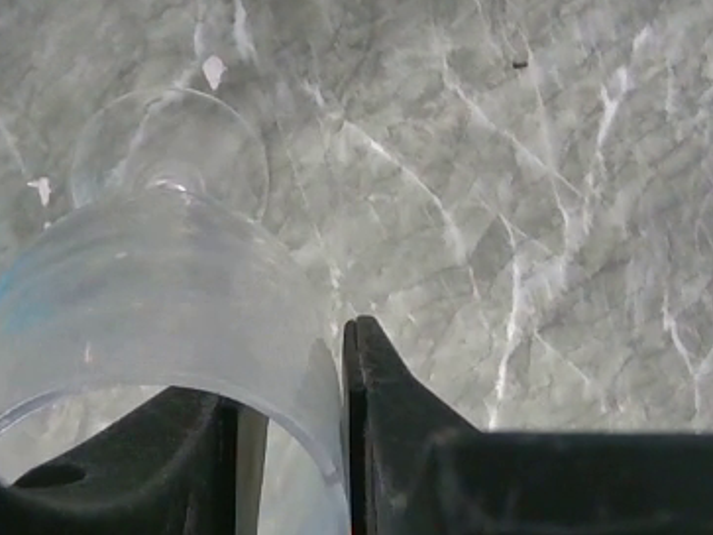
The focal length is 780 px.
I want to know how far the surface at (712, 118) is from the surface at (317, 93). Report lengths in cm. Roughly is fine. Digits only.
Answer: 14
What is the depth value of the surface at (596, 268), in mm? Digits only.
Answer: 279
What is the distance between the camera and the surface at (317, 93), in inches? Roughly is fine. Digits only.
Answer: 11
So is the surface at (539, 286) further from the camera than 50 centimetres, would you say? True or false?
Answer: False.
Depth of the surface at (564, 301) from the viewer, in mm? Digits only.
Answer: 282
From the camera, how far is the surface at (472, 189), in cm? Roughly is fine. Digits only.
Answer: 27
